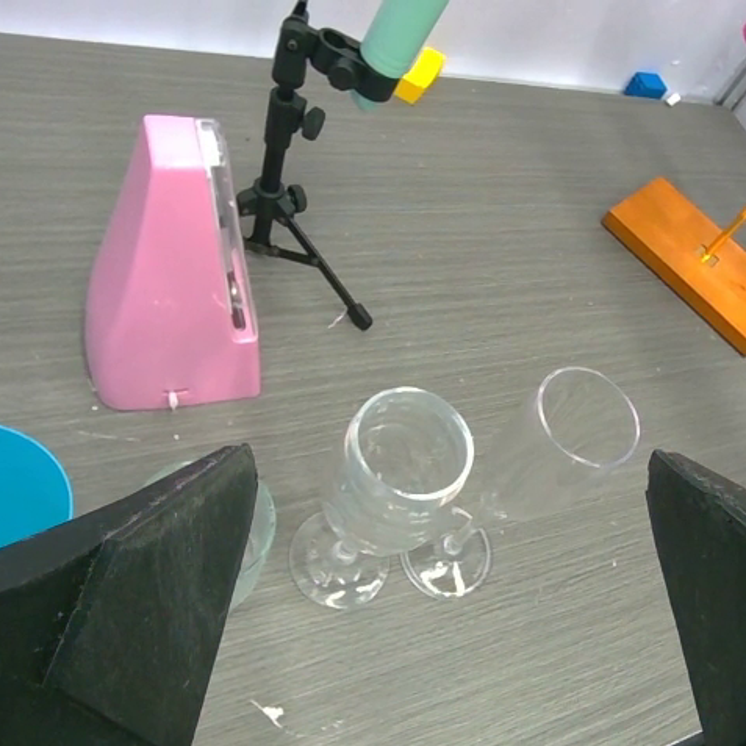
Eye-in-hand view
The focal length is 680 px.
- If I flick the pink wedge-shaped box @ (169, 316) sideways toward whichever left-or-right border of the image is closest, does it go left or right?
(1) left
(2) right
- (1)
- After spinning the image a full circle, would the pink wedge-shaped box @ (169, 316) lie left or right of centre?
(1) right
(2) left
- (2)
